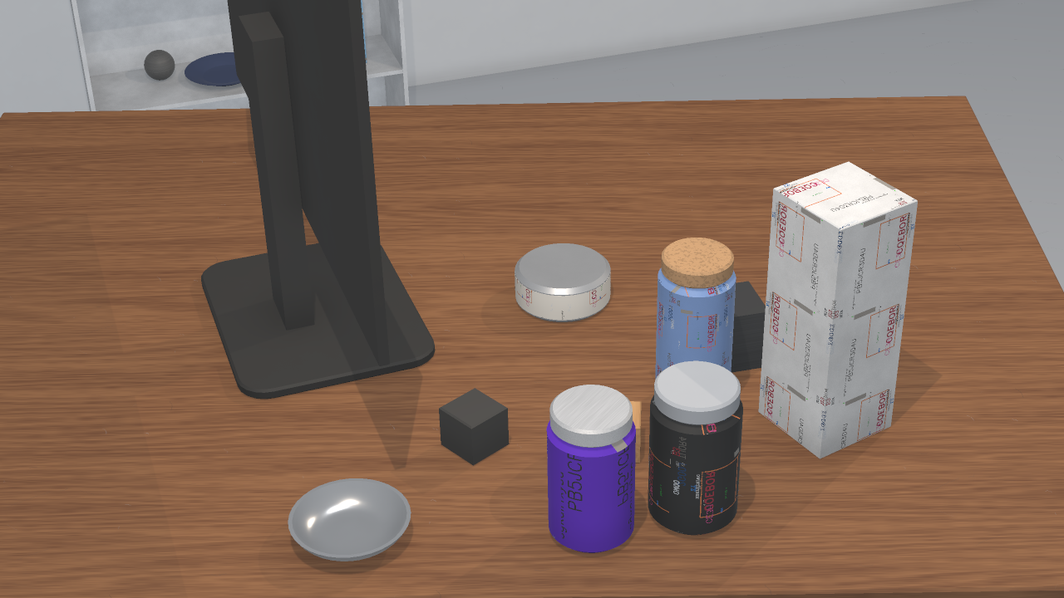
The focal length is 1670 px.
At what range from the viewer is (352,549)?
3.967 feet

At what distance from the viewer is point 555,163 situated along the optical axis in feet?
5.622

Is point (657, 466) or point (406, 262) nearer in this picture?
point (657, 466)

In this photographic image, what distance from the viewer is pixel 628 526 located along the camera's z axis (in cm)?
120.4

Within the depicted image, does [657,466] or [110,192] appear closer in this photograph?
[657,466]

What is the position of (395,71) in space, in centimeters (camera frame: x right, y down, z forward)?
(-25.8, -42.9, 315.0)

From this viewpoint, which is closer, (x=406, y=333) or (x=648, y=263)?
(x=406, y=333)

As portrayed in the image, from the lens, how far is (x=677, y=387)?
117.8 cm

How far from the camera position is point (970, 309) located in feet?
4.815

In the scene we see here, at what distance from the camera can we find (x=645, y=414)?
1.347 metres

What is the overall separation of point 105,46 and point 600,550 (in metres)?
2.213

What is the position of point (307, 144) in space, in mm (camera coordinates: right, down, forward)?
(-175, -121, 1304)

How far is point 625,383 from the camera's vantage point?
1.384 m

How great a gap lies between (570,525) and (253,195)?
2.056ft

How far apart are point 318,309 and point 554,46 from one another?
92.96 inches

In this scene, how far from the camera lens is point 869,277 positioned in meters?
1.225

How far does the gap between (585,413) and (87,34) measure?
7.248ft
